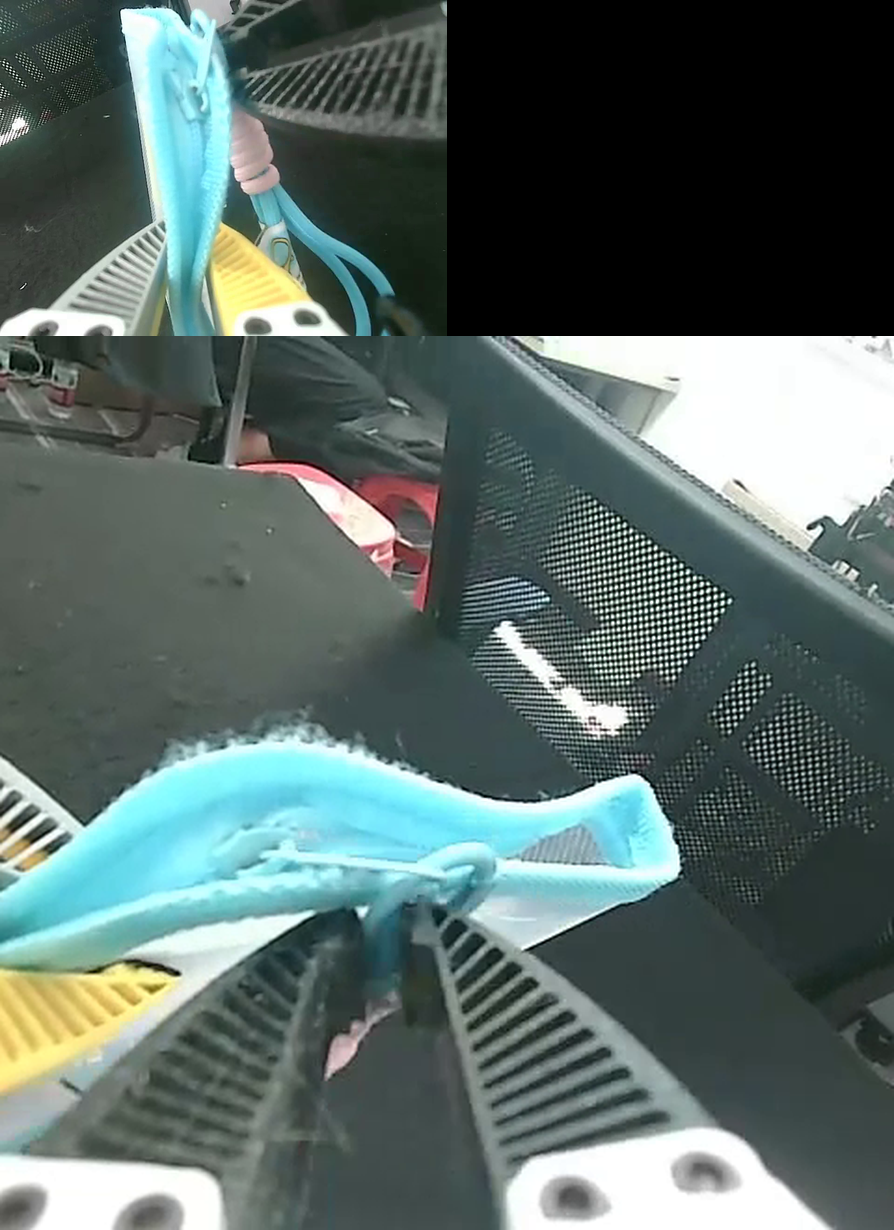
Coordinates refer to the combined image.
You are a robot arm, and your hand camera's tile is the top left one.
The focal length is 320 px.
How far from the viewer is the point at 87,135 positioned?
45.1 cm

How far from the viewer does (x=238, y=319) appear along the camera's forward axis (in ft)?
0.237

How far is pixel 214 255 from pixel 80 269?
26.4 cm

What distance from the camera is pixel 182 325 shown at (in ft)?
0.353

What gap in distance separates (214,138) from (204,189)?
0.016m

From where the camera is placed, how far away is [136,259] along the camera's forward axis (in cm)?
9.8

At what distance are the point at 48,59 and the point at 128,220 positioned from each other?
274mm

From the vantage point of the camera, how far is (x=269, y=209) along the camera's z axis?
0.461 feet

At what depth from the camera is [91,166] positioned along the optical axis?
40.8cm

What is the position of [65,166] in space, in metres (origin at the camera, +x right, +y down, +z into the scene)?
(-0.199, 0.004, 0.423)

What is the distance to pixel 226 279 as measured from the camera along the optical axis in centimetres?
9.2

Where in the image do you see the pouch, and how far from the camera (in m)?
(185,154), 0.102 m

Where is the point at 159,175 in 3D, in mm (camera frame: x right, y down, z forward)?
(-18, 4, 100)

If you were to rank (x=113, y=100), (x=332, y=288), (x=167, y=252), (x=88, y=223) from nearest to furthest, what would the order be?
(x=167, y=252)
(x=332, y=288)
(x=88, y=223)
(x=113, y=100)

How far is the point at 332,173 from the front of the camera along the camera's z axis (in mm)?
300

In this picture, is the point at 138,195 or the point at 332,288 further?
the point at 138,195

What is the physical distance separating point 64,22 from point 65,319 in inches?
17.93

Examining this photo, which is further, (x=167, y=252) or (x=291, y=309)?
(x=167, y=252)
